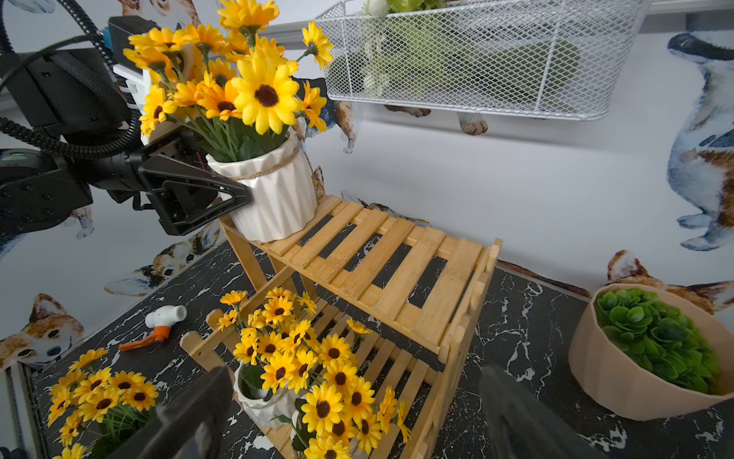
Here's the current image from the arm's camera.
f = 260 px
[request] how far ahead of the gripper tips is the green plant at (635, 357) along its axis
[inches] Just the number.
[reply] 5.9
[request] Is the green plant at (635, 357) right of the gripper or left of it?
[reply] right
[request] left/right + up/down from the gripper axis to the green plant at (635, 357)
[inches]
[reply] 12.9 right, then 6.7 down
